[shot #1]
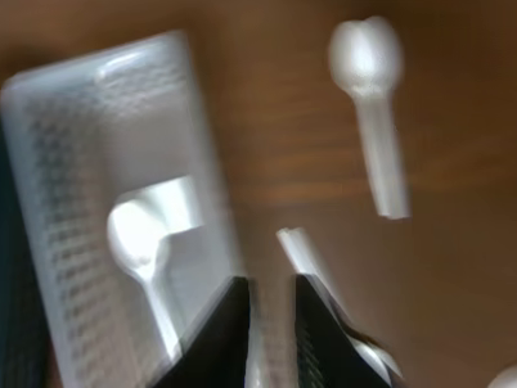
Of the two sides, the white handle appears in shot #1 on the right.
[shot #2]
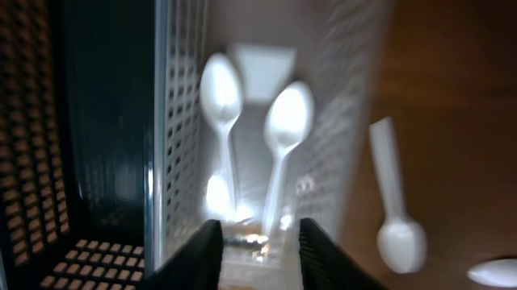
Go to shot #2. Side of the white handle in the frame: right.
